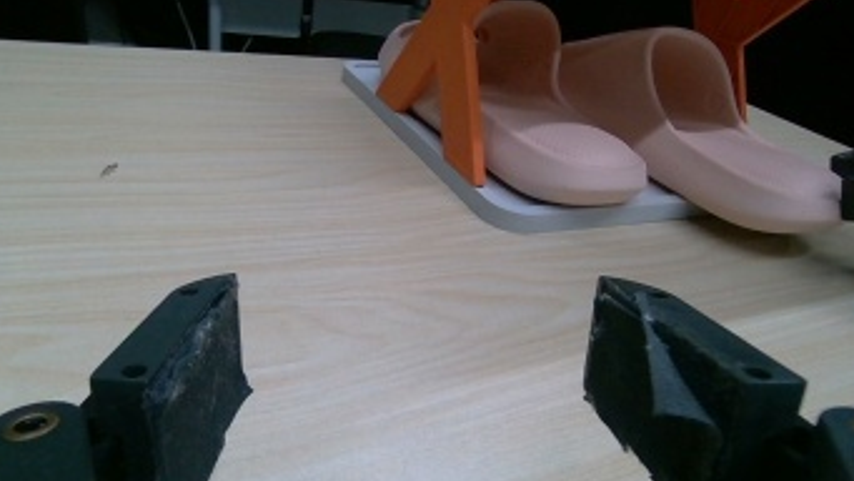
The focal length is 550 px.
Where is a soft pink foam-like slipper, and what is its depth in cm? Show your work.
Pixel: (644, 81)
Edge pixels: (601, 39), (816, 230)
Span in pixels = √((816 − 601)² + (230 − 39)²) = 288 px
True span ≈ 17.5 cm
Depth = focal length × true span ÷ span in pixels = 550 × 17.5 ÷ 288 = 33.4 cm
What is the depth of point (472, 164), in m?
0.306
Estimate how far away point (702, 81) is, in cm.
36.9
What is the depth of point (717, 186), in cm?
32.4
